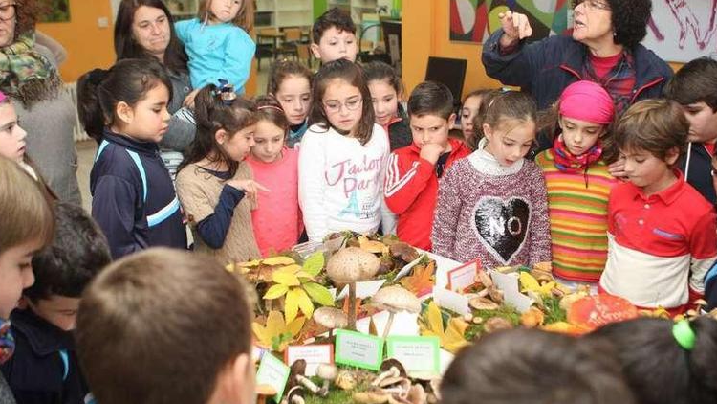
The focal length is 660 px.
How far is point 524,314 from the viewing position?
5.99 feet

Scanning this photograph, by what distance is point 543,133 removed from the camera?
2.61 metres

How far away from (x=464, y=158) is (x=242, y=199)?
0.87 metres

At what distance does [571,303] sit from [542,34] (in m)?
3.84

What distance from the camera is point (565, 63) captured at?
8.49 feet

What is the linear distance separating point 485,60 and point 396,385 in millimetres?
1579

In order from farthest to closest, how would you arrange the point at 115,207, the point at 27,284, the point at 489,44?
1. the point at 489,44
2. the point at 115,207
3. the point at 27,284

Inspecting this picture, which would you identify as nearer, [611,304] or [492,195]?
[611,304]

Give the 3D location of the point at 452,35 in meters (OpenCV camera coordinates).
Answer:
(0.86, -1.52, 6.00)

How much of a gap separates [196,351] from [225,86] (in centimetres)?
190

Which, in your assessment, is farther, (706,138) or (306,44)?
(306,44)

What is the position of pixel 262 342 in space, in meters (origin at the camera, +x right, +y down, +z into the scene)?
(-0.26, 0.37, 1.77)

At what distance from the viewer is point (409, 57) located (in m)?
6.39

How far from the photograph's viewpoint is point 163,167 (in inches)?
94.1

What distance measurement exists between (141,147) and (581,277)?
1.65 meters

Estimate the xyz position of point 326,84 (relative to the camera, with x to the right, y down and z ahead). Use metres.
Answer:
(-0.13, -0.48, 2.70)

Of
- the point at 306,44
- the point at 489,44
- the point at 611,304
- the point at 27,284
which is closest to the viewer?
the point at 27,284

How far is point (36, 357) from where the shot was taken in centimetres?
134

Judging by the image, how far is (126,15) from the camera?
9.88 feet

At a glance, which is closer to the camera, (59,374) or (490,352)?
(490,352)

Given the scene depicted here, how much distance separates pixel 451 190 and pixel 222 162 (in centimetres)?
89

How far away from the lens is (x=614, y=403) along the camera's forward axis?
687 millimetres

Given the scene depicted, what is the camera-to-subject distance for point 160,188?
91.8 inches
